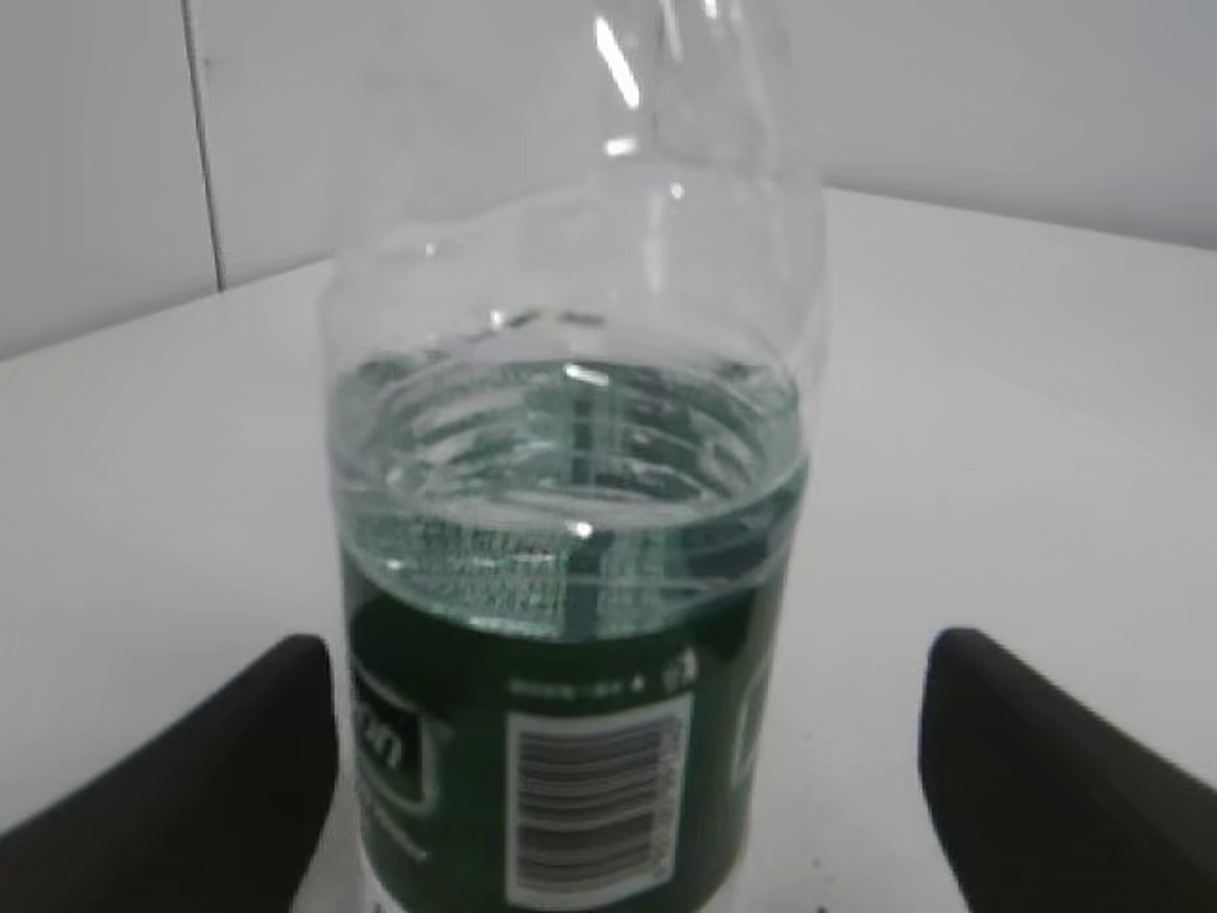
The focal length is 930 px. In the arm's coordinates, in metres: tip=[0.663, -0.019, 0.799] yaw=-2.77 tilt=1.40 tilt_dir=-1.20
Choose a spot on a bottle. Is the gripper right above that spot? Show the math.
Bottle: at (577, 303)
Going straight down, the gripper lands: below the image
Gap right in the image ≈ -0.015 m
Gap up in the image ≈ 0.284 m
Image right, in the arm's axes = (cos(yaw), sin(yaw)) = (cos(-2.77), sin(-2.77)) = (-0.932, -0.363)
Image up, in the arm's axes = (-sin(yaw), cos(yaw)) = (0.363, -0.932)
Move = gap right × image right + gap up × image up = -0.015 × (-0.932, -0.363) + 0.284 × (0.363, -0.932) = (0.117, -0.259) m
Goal = tip + move = (0.663, -0.019) + (0.117, -0.259) = (0.780, -0.278) m
Distance to move = √(0.117² + (-0.259)²) = 0.284 m
Lined up (within 0.02 m)? 0.284 ≥ 0.02, so no
